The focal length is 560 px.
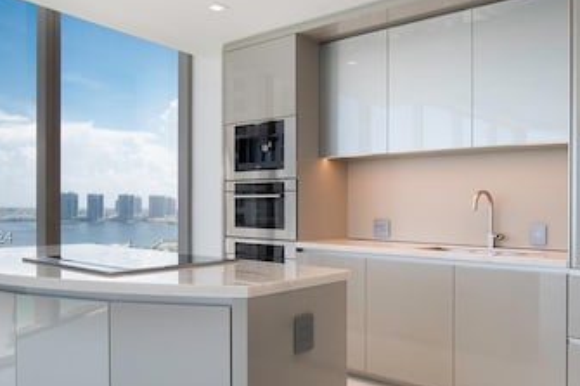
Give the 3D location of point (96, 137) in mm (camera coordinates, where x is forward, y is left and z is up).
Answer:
(4531, 1471, 409)

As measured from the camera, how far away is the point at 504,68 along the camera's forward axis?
3.25 meters

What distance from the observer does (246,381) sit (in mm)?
1701

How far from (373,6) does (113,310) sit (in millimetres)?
2629

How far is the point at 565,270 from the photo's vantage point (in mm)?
2690

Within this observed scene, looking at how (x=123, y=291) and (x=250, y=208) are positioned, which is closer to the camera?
(x=123, y=291)

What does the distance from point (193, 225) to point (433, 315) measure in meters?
2.67

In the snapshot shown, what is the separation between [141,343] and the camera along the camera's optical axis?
6.03 feet

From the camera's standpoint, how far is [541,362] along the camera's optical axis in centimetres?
275

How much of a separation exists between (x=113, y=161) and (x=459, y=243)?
2782 millimetres

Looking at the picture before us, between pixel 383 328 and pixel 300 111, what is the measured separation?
5.50 ft

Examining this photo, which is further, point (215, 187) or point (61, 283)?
point (215, 187)

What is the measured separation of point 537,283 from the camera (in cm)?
280

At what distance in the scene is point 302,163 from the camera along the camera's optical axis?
4.15 m

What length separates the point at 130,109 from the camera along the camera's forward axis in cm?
491

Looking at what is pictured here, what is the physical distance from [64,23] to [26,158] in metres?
1.02

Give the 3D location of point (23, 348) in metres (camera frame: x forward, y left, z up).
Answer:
(2.05, 0.94, -0.56)

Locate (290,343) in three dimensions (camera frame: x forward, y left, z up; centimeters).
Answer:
(188, 0, -51)

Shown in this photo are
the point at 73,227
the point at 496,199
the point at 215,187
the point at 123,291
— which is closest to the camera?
the point at 123,291

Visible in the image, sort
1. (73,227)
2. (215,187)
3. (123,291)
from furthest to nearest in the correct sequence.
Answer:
(215,187) > (73,227) > (123,291)

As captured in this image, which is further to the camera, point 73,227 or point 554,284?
point 73,227

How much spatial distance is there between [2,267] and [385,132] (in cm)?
250

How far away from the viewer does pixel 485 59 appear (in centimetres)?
335
